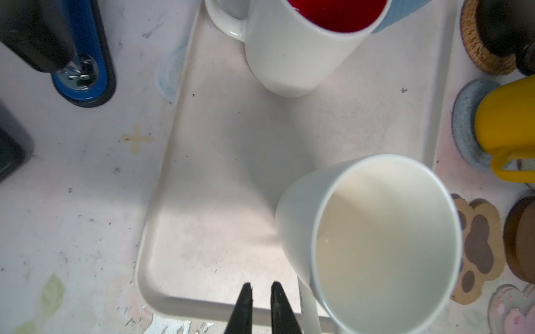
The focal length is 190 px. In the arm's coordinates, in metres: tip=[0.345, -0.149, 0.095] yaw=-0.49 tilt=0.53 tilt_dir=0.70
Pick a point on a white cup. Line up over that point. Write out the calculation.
White cup: at (294, 52)
Where the gripper would land: (239, 243)
Gap right in the picture ≈ 0.028 m
Gap up in the picture ≈ 0.132 m
Picture right, in the arm's axes = (cos(yaw), sin(yaw)) = (cos(-0.49), sin(-0.49)) = (0.882, -0.471)
Picture up, in the arm's axes = (-sin(yaw), cos(yaw)) = (0.471, 0.882)
Move = gap right * picture right + gap up * picture up = 0.028 * (0.882, -0.471) + 0.132 * (0.471, 0.882) = (0.087, 0.103) m
New position = tip + move = (0.345, -0.149) + (0.087, 0.103) = (0.432, -0.046) m
Distance to move = sqrt(0.087^2 + 0.103^2) = 0.135 m
Lined up already (within 0.02 m)? 0.135 >= 0.02, so no
